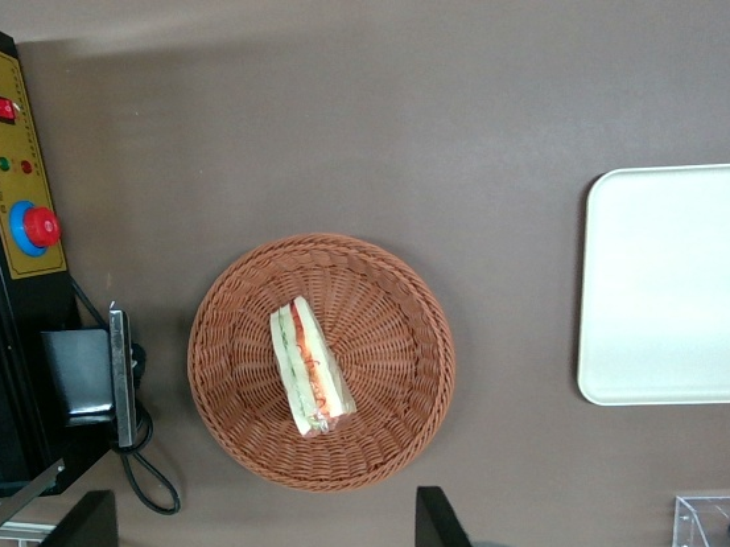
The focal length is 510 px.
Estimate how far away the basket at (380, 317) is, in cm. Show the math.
Actual size ~ 29.0 cm
Edges: (188, 362), (454, 362)
Size in pixels = 454 - 188 = 266 px
Depth = focal length * actual size / size in pixels = 510 * 29.0 / 266 = 55.6 cm
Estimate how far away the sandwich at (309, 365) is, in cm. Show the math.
Actual size ~ 5.8 cm
Edges: (281, 379), (332, 355)
Size in pixels = sqrt((332 - 281)**2 + (379 - 355)**2) = 56 px
Depth = focal length * actual size / size in pixels = 510 * 5.8 / 56 = 52.8 cm
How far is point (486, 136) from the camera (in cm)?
54.9
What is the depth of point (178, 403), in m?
0.637
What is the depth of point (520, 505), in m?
0.636
